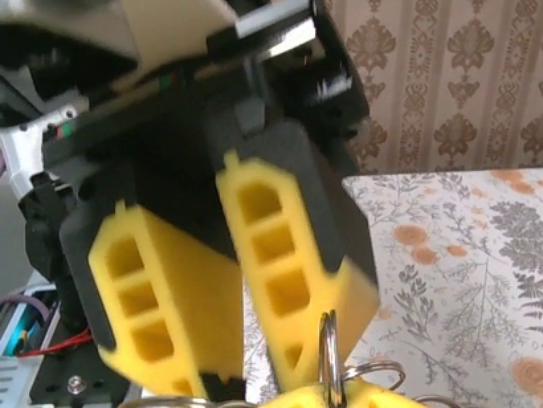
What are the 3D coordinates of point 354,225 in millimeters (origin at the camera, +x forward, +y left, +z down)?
(139, -23, 6)

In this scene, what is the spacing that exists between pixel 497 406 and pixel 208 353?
0.332 meters

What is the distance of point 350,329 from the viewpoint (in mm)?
129

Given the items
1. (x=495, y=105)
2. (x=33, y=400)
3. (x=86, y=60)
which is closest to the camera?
(x=86, y=60)

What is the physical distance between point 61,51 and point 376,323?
1.355ft

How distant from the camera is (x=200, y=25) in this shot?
0.459 ft

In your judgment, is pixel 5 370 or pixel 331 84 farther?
pixel 5 370

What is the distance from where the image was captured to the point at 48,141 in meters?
0.163

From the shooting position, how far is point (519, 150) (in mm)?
786

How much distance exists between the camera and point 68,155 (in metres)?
0.152

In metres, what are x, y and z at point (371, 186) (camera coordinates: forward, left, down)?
(0.681, -0.134, -0.024)

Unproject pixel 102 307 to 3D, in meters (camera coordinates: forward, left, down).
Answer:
(0.143, 0.045, 0.028)

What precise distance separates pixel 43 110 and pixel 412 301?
16.87 inches

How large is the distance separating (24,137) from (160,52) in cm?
29.0

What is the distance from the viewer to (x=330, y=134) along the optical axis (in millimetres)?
168

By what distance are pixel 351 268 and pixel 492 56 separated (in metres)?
0.692

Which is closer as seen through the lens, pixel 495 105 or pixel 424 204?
pixel 424 204

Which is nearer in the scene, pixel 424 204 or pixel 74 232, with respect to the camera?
pixel 74 232

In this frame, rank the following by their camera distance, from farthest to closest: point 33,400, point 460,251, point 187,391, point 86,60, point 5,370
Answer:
point 460,251 > point 5,370 > point 33,400 > point 187,391 > point 86,60

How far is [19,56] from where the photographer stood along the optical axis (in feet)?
0.328

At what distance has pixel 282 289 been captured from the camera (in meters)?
0.130

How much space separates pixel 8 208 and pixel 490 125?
67.2 centimetres

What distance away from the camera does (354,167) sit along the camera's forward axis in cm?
18.5
